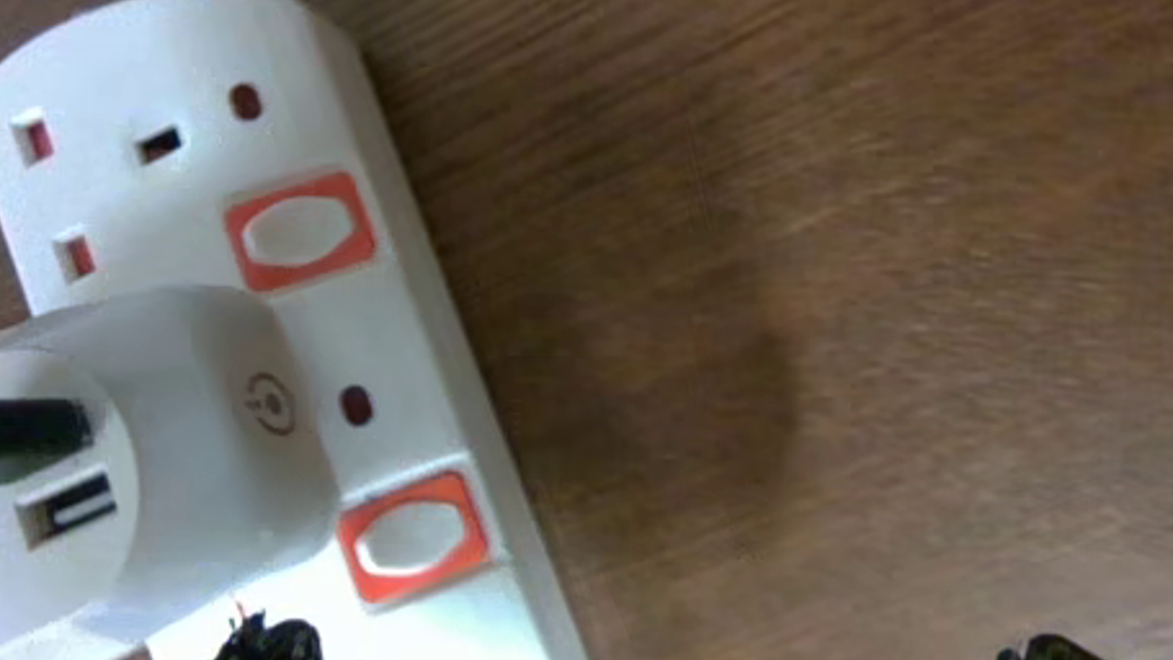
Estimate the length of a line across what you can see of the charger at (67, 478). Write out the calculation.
Real span ≈ 4.6 cm
Edges: (8, 331), (136, 649)
Apparent span = sqrt((136 - 8)^2 + (649 - 331)^2) = 343 px
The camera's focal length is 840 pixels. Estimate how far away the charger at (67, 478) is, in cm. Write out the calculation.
Depth = focal length * real span / apparent span = 840 * 4.6 / 343 = 11.3 cm
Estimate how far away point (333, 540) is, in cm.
13.6
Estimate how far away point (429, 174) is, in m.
0.164
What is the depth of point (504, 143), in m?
0.161
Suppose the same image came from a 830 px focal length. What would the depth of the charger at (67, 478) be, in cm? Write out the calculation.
Depth = focal length * real span / apparent span = 830 * 4.6 / 343 = 11.1 cm
